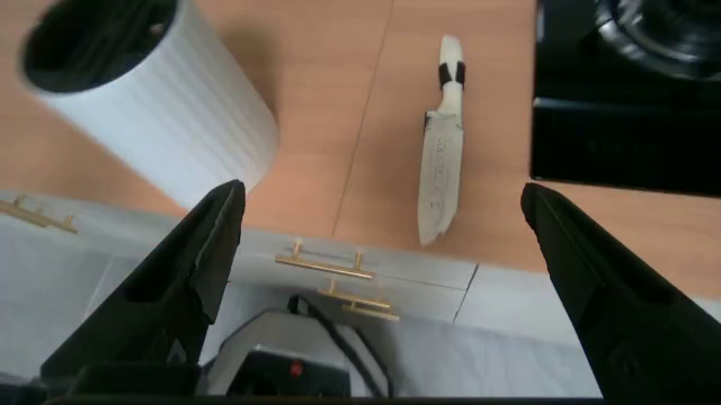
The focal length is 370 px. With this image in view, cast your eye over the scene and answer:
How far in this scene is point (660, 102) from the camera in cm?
40.8

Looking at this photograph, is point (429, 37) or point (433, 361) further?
point (433, 361)

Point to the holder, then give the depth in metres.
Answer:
(168, 101), 0.295 metres

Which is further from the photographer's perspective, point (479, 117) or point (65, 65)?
point (479, 117)

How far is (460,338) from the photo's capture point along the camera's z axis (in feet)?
3.526

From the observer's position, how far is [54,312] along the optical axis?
4.002 feet

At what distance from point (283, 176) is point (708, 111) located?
482 millimetres

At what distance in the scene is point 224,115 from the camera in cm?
35.4

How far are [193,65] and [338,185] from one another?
0.661 ft

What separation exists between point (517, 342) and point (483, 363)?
114 millimetres

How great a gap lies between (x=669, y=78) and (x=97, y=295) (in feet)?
5.561

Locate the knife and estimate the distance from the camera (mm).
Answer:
(442,168), 411 mm

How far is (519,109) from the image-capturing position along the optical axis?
0.437 meters

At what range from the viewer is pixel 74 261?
4.153ft

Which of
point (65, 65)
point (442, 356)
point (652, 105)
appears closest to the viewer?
point (65, 65)

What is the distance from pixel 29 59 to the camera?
30.6 cm

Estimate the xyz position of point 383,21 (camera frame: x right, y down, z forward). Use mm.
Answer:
(36, -259, 528)

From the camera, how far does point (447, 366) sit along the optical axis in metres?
1.060

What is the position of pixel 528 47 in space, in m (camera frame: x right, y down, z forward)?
(0.217, -0.196, 0.467)
